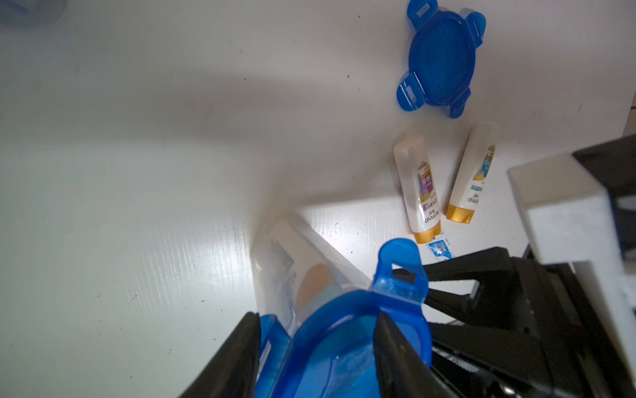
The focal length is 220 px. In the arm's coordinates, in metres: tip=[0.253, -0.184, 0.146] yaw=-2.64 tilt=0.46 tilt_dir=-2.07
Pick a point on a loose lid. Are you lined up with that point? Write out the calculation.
Loose lid: pixel (442, 58)
Where the gripper would land: (317, 324)
Gap right in the image ≈ 0.193 m
Gap up in the image ≈ 0.153 m
Image right, in the arm's axes = (cos(yaw), sin(yaw)) = (cos(-2.64), sin(-2.64)) = (-0.877, -0.481)
Image up, in the arm's axes = (-sin(yaw), cos(yaw)) = (0.481, -0.877)
Move = gap right * image right + gap up * image up = 0.193 * (-0.877, -0.481) + 0.153 * (0.481, -0.877) = (-0.096, -0.227) m
New position = tip + move = (0.253, -0.184) + (-0.096, -0.227) = (0.157, -0.411) m
Distance to move = sqrt((-0.096)^2 + (-0.227)^2) = 0.246 m
Lined up (within 0.02 m)? 0.246 >= 0.02, so no
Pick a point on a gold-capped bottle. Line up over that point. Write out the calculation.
Gold-capped bottle: pixel (418, 186)
Where the gripper would land: (317, 324)
Gap right in the image ≈ 0.164 m
Gap up in the image ≈ 0.027 m
Image right, in the arm's axes = (cos(yaw), sin(yaw)) = (cos(-2.64), sin(-2.64)) = (-0.877, -0.481)
Image up, in the arm's axes = (-sin(yaw), cos(yaw)) = (0.481, -0.877)
Move = gap right * image right + gap up * image up = 0.164 * (-0.877, -0.481) + 0.027 * (0.481, -0.877) = (-0.131, -0.103) m
New position = tip + move = (0.253, -0.184) + (-0.131, -0.103) = (0.122, -0.287) m
Distance to move = sqrt((-0.131)^2 + (-0.103)^2) = 0.167 m
Already lined up (within 0.02 m)? 0.167 >= 0.02, so no
